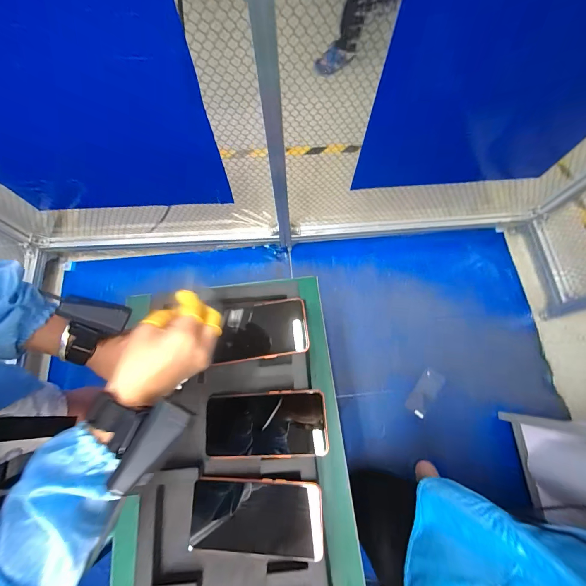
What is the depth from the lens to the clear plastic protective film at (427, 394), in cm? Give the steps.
Opposite edges: (437, 372), (412, 413)
Actual span across the line of sight ≈ 16.9 cm
Apparent span = √((437 − 412)² + (413 − 372)²) = 48 px
Focal length ≈ 290 px
Distance from the camera = focal length × actual span ÷ apparent span = 290 × 16.9 ÷ 48 = 102.1 cm
